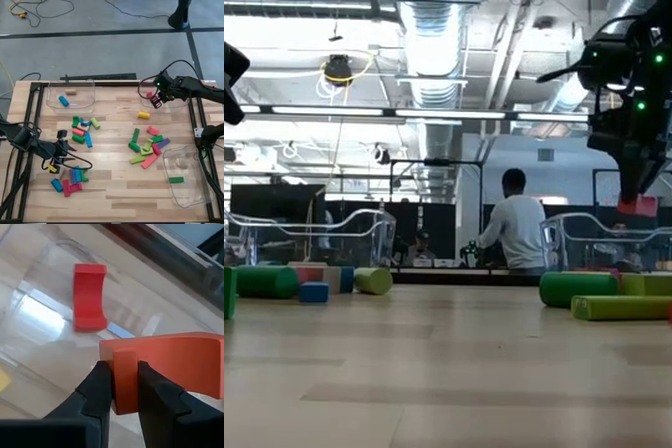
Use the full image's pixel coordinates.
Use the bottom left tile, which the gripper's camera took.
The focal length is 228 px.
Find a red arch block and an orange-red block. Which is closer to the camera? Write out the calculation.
Red arch block: at (90, 296), depth ≈ 23.0 cm
Orange-red block: at (175, 370), depth ≈ 11.9 cm
Compare the depths: 11.9 < 23.0
Answer: orange-red block
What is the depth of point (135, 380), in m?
0.094
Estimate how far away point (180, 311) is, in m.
0.262
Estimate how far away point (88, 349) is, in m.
0.240
